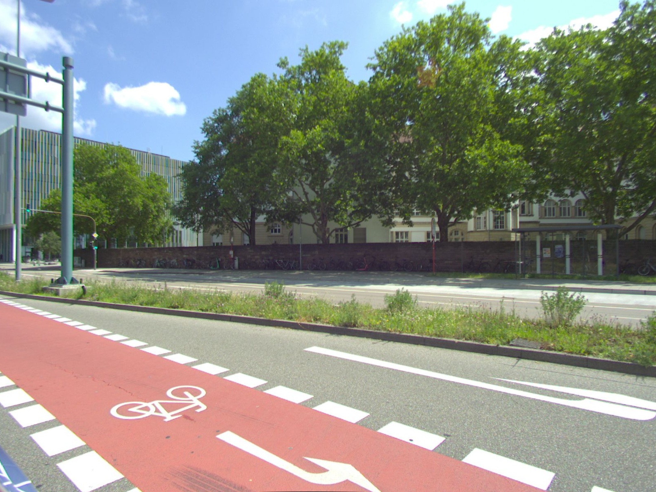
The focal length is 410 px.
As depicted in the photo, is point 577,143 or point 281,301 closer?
point 281,301

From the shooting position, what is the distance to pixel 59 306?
1082 centimetres

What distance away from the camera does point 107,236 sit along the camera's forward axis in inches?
2055

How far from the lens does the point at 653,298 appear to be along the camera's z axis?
14463 mm

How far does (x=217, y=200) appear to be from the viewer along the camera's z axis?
3383 centimetres

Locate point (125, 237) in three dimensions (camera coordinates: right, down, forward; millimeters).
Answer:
(-26613, -1084, 52906)

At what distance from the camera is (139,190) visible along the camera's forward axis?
51.0 m

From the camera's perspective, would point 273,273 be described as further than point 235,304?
Yes

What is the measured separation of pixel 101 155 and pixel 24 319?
49.0 m

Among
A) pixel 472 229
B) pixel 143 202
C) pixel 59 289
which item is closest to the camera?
pixel 59 289

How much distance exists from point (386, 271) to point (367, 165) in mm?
9723

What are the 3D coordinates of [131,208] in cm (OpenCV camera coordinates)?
(-2407, -442, 4933)

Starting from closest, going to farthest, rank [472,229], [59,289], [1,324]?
1. [1,324]
2. [59,289]
3. [472,229]

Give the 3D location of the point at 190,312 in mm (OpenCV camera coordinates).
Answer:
(-2986, 1395, 8756)

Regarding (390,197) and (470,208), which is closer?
(470,208)

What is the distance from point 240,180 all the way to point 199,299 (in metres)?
21.3

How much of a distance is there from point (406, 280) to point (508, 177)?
768 centimetres

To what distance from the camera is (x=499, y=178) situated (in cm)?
2310

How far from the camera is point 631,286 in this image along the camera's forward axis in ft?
55.3

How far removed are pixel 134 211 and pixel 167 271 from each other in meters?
12.9

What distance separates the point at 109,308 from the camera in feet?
33.5

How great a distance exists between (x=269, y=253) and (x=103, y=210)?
26544 mm

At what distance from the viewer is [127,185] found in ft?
158
